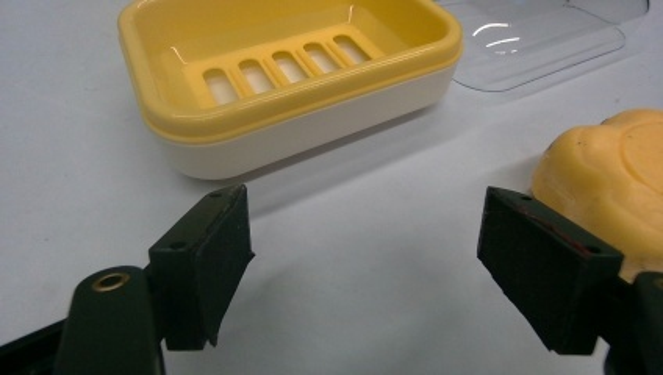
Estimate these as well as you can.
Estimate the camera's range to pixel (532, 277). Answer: approximately 7 centimeters
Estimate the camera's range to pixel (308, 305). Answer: approximately 11 centimeters
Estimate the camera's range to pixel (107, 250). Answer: approximately 12 centimeters
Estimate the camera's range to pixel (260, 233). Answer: approximately 12 centimeters
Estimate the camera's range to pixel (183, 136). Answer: approximately 11 centimeters
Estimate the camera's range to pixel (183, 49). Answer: approximately 16 centimeters
